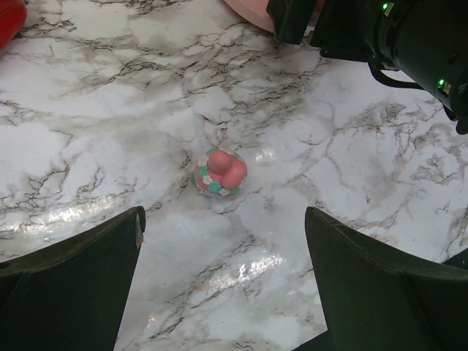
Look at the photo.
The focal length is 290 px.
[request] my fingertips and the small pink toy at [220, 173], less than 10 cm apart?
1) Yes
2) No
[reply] 1
